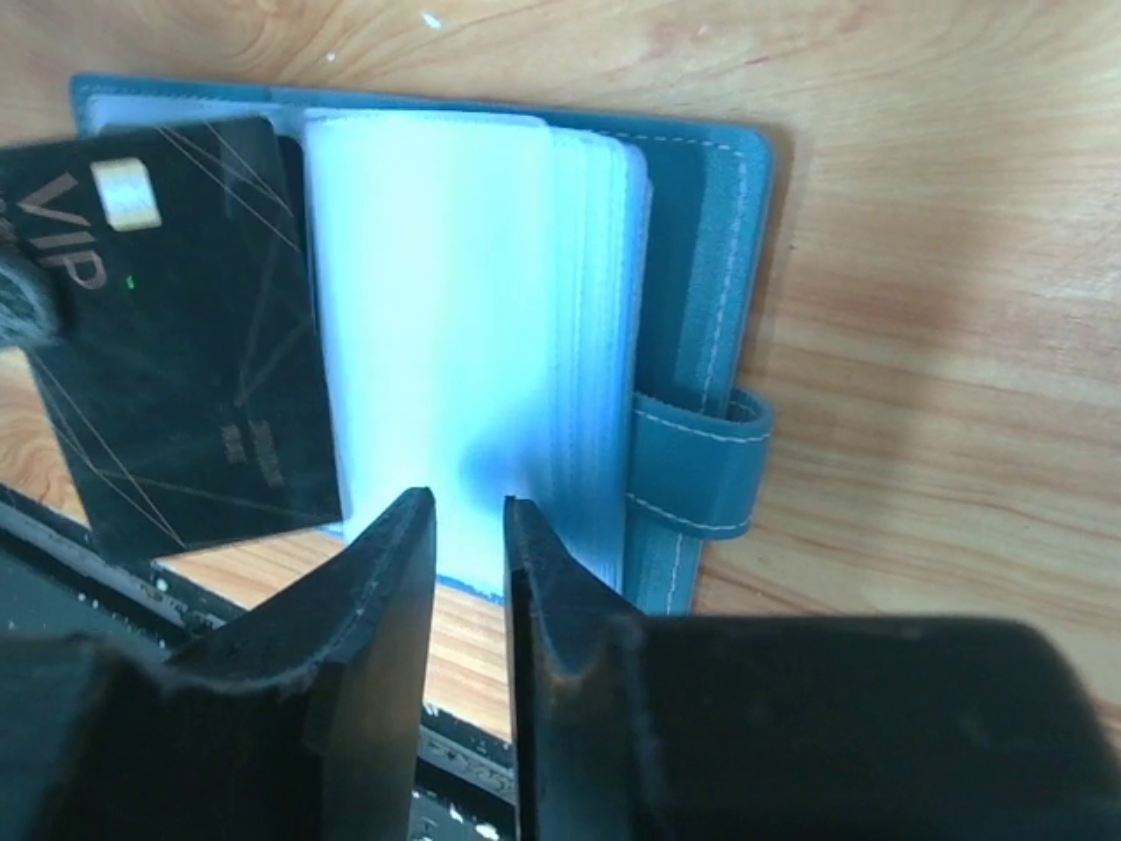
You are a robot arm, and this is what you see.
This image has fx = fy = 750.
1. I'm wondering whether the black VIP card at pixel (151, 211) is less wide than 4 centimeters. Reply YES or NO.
NO
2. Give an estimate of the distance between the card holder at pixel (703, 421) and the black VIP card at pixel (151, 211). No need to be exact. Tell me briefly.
Estimated: 10 centimeters.
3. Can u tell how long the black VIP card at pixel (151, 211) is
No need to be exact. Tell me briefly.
Around 8 centimeters long.
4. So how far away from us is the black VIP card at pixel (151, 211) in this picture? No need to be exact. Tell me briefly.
Depth: 14 centimeters.
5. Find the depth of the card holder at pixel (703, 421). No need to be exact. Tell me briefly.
Approximately 12 centimeters.
